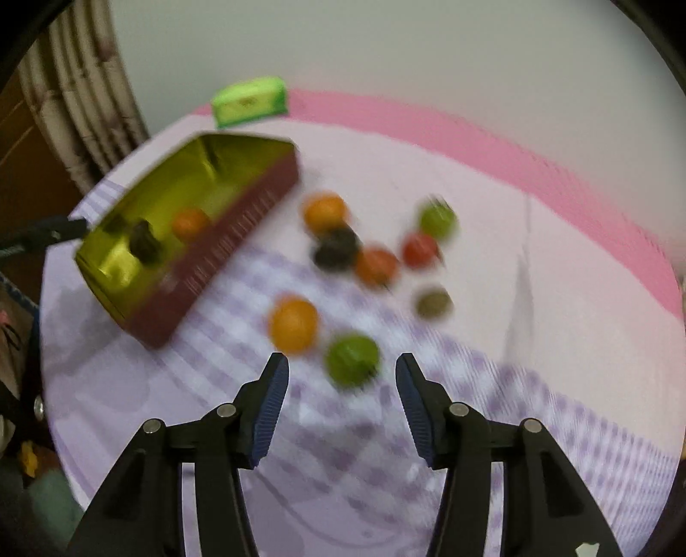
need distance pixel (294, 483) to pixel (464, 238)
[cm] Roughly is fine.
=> approx. 24 centimetres
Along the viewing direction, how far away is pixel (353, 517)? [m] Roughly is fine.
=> approx. 0.12 metres
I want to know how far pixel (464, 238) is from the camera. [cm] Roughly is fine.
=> approx. 23 centimetres
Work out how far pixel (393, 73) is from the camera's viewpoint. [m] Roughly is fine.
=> approx. 0.35 metres
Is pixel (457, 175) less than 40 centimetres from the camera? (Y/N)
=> Y
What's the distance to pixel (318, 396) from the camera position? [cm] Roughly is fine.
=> approx. 16 centimetres
